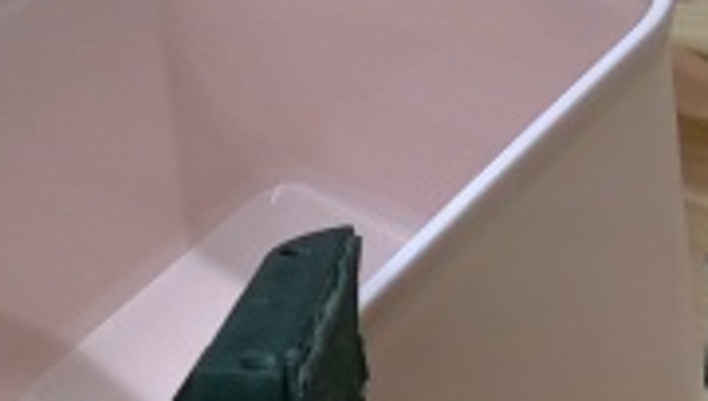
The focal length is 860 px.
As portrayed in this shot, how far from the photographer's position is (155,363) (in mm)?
310

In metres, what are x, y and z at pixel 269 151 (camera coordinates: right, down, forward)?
(-0.032, -0.019, 0.346)

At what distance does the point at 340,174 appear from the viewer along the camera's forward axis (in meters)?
0.328

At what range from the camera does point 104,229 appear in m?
0.325

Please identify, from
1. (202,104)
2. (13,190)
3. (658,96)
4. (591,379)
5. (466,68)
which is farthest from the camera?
(202,104)

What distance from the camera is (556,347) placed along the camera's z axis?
159 millimetres

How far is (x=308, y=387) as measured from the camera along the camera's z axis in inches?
2.96

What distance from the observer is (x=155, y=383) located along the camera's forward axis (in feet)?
0.994

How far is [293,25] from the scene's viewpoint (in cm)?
28.1

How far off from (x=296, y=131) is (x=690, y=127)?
14.7 centimetres

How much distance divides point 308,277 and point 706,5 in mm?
327

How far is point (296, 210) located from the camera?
1.130ft

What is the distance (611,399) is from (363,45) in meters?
0.129

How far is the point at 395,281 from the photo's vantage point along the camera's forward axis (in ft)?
0.317

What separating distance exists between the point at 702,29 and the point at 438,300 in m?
0.273

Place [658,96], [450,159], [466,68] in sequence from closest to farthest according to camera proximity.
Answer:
[658,96], [466,68], [450,159]

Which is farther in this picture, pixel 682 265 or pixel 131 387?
pixel 131 387

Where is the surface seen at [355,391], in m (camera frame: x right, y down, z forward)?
(0.000, 0.021, 0.092)

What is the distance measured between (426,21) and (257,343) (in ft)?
0.537

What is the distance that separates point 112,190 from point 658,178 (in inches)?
8.45

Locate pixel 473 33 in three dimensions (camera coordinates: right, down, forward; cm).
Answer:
(3.1, -4.2, 21.6)

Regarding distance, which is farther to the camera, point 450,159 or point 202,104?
point 202,104

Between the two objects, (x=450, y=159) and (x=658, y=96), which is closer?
(x=658, y=96)
